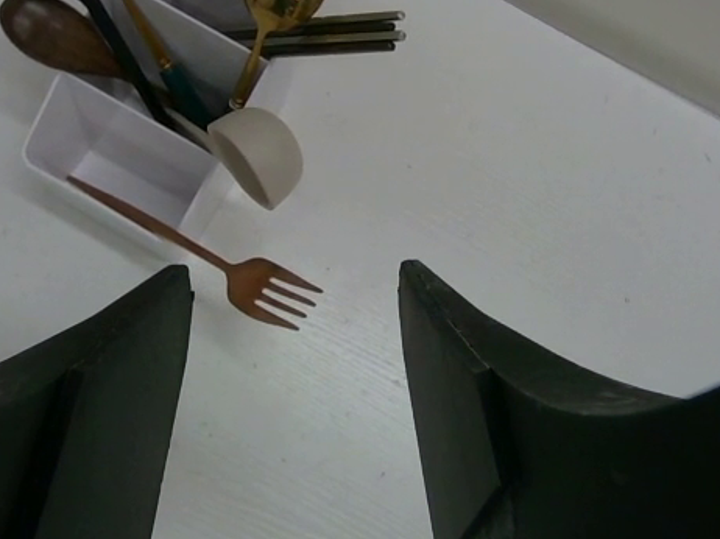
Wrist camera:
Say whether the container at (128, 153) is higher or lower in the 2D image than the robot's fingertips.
Higher.
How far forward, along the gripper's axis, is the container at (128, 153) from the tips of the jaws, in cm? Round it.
About 18 centimeters.
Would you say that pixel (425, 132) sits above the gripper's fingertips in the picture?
Yes.
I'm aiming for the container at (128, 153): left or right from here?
Left.
